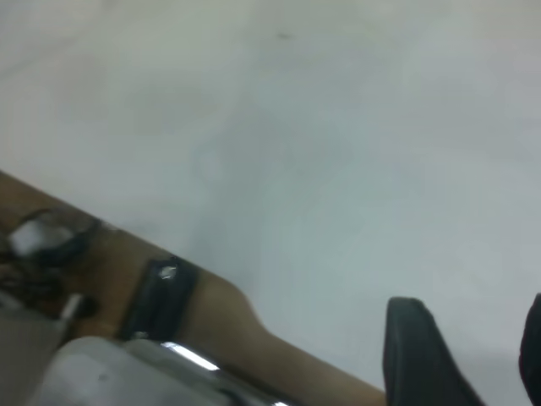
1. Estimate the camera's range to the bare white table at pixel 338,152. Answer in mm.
The depth is 471mm.
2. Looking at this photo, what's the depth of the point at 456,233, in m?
0.431m from the camera.
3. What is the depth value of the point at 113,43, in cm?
The camera is 55.8cm from the point at 113,43.
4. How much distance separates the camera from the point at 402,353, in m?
Close to 0.099m.
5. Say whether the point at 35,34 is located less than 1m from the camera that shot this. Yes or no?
yes
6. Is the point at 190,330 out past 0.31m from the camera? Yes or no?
yes
